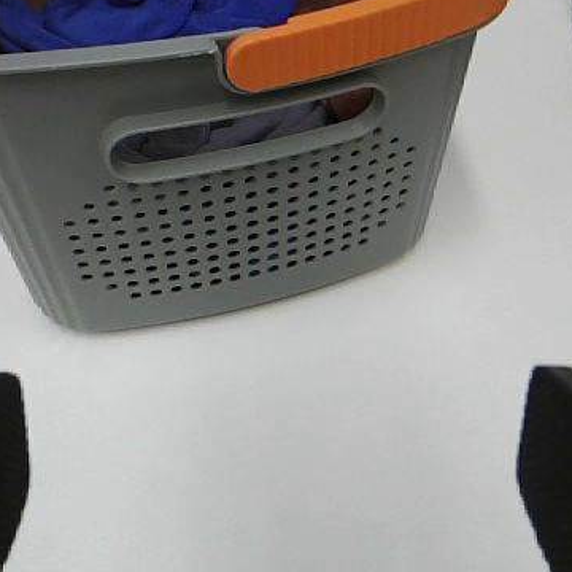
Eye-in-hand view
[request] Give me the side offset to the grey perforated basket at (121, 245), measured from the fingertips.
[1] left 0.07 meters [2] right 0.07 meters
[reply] 1
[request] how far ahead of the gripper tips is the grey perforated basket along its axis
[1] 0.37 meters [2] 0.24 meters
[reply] 2
